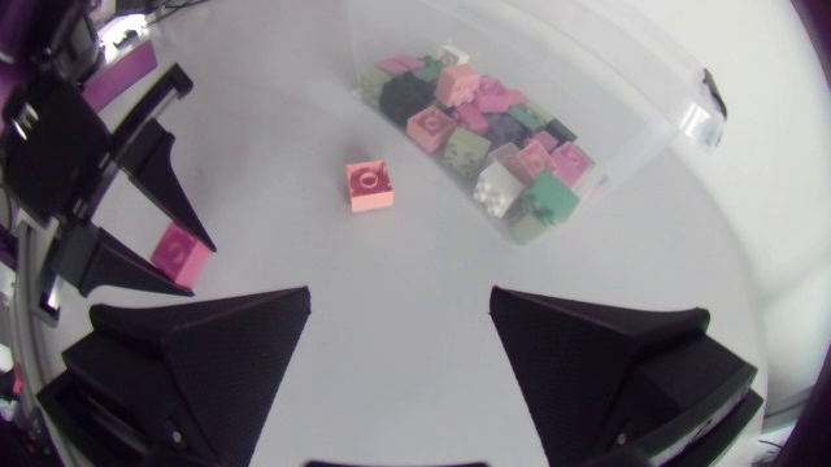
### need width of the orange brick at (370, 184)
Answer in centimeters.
The physical width of the orange brick at (370, 184) comes out to 3.1 cm.

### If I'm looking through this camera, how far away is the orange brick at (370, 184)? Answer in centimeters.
From where the picture was taken, the orange brick at (370, 184) is about 22.1 cm away.

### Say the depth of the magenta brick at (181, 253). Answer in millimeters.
Relative to the camera, the magenta brick at (181, 253) sits at a depth of 144 mm.

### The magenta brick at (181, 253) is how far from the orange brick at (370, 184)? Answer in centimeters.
Straight-line distance, the orange brick at (370, 184) to the magenta brick at (181, 253): 14.4 cm.

